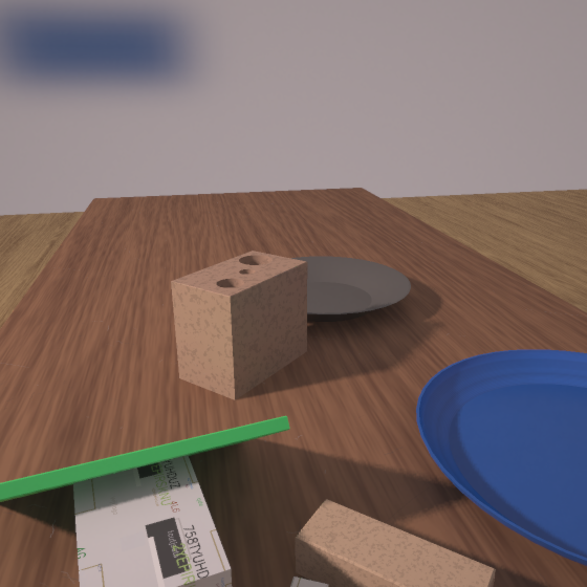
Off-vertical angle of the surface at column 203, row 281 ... 90 deg
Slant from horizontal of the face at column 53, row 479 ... 53 deg
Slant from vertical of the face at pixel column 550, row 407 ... 90 deg
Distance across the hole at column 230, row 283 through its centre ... 0.020m
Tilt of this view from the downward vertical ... 69 deg
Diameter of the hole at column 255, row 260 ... 0.027m
